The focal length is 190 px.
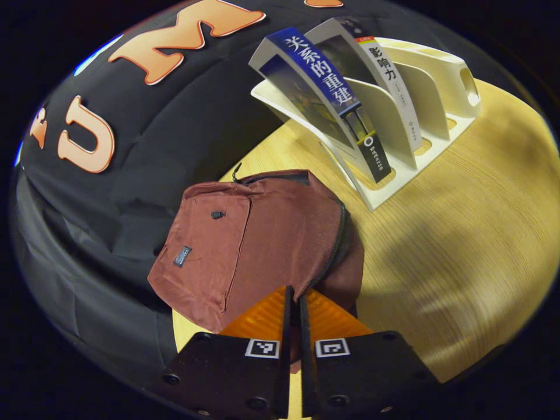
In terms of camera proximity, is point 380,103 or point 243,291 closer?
point 380,103

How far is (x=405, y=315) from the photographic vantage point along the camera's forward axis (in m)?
0.126

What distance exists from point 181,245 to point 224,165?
1.222 ft

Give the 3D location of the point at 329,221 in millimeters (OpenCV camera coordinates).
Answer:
(46, 12, 167)

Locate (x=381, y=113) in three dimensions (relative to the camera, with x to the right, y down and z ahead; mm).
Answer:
(111, -124, 159)

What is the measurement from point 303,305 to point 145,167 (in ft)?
2.066

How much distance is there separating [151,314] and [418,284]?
80.3cm

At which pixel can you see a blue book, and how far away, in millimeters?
(324,87), 130 millimeters

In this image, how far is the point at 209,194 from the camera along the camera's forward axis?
1.107 feet

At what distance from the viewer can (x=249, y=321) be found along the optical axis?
0.087 m

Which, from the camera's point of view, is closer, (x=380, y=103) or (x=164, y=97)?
(x=380, y=103)

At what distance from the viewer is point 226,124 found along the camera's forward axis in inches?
19.20

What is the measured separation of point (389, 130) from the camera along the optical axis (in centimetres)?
17.6

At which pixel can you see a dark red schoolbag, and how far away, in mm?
(260, 240), 223 mm

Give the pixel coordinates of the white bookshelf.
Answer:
(440, 76)

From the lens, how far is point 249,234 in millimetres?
239

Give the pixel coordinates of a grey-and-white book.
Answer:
(381, 76)

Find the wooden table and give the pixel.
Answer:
(469, 233)

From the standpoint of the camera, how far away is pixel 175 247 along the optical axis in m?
0.340

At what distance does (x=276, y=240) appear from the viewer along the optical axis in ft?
0.676

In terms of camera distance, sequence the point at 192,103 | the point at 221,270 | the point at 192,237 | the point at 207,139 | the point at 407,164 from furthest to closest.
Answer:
the point at 207,139 > the point at 192,103 > the point at 192,237 > the point at 221,270 > the point at 407,164

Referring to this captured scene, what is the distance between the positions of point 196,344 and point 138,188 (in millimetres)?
676
